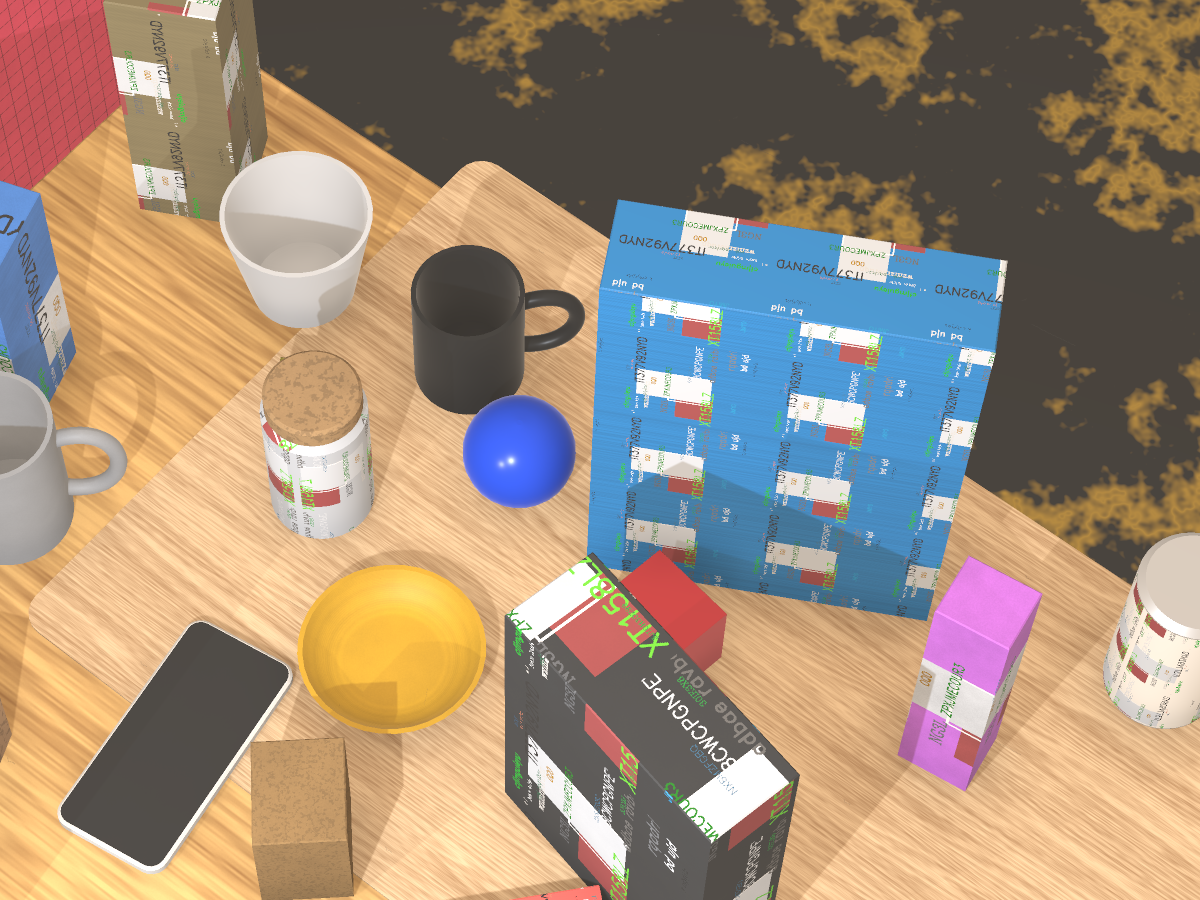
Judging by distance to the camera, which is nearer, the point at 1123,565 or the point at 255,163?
the point at 255,163

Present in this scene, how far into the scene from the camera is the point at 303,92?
2.764m

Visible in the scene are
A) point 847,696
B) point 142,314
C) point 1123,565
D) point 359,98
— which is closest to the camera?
point 847,696

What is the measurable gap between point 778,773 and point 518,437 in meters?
0.345

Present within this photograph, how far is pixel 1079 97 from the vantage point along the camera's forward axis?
278.4 centimetres

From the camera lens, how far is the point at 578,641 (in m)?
1.553

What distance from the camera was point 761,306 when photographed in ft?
5.132

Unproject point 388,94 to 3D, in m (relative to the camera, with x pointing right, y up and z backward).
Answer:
(-0.188, 0.317, -2.766)

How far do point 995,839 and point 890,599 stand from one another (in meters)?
0.152

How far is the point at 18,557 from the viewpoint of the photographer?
181.0 cm

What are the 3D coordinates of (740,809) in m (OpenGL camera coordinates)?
(0.068, -0.175, -1.510)

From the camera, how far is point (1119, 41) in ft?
9.241

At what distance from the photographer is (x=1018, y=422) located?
261.1 centimetres

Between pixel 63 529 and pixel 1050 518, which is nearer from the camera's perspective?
pixel 63 529

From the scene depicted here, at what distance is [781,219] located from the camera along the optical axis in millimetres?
2709

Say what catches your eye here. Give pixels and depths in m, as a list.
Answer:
- box [968, 672]: 1.645 m

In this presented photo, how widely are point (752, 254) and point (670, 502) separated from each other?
0.211 m

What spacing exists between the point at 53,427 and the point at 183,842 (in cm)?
24.5
